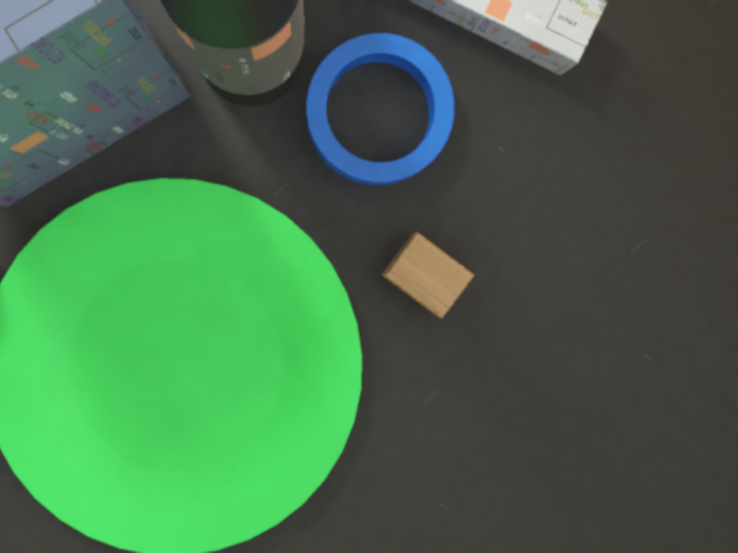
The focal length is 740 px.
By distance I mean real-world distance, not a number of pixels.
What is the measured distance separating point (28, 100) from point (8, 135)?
38mm

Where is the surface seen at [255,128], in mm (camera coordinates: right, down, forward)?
(-82, -107, 529)

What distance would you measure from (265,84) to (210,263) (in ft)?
0.443

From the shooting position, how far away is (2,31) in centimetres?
31.1

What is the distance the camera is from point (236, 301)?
1.730 ft

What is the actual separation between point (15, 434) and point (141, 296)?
13.1 centimetres

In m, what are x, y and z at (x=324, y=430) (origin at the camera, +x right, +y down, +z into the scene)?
(-0.032, 0.110, 0.525)

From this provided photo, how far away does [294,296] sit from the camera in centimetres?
52.4

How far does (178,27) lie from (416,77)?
207mm

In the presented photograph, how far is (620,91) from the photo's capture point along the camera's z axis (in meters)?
0.551

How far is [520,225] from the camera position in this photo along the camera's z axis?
0.547 meters

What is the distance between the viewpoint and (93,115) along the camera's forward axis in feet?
1.452

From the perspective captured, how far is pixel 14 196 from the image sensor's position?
19.73 inches

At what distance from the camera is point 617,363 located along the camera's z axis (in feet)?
1.827
